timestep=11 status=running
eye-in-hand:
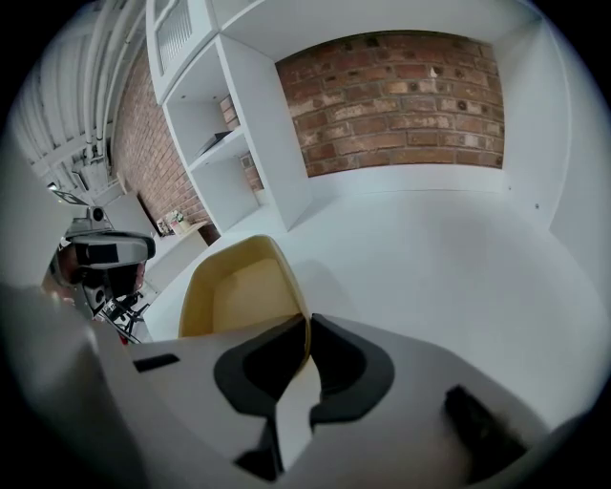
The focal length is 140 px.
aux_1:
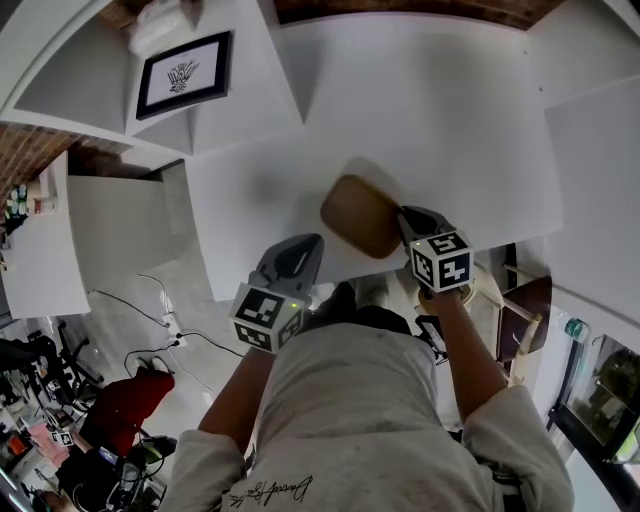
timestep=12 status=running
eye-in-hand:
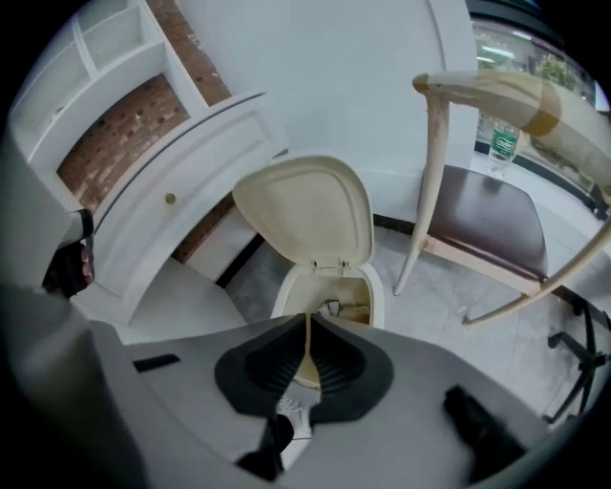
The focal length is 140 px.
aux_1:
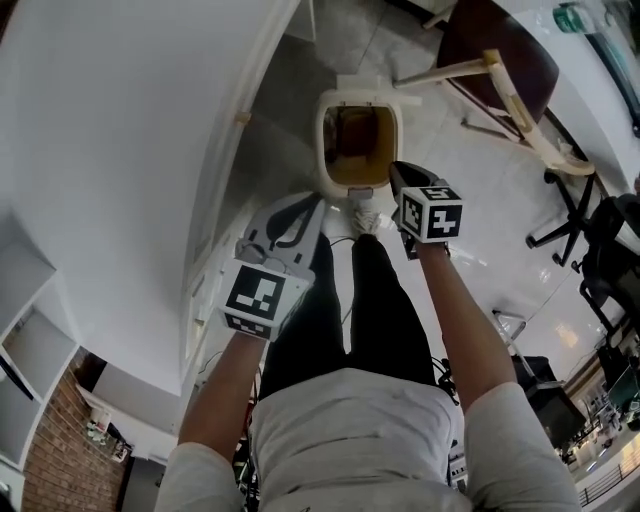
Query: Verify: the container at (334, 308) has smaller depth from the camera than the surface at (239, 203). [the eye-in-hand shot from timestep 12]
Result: No
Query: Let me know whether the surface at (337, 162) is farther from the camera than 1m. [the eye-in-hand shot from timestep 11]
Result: No
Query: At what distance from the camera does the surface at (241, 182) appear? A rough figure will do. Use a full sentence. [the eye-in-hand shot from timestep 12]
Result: The distance from the camera to the surface at (241, 182) is 0.16m.
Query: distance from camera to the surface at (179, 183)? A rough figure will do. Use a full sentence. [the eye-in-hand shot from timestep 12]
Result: Looking through the camera, the surface at (179, 183) is about 0.20m away.
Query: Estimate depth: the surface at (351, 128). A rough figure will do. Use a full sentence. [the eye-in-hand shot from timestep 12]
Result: The surface at (351, 128) lies at roughly 0.48m from the camera.
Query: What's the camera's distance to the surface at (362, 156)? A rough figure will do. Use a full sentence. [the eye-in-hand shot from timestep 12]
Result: From the lens, the surface at (362, 156) is about 0.55m away.
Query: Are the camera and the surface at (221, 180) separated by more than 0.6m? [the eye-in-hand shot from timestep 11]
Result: No
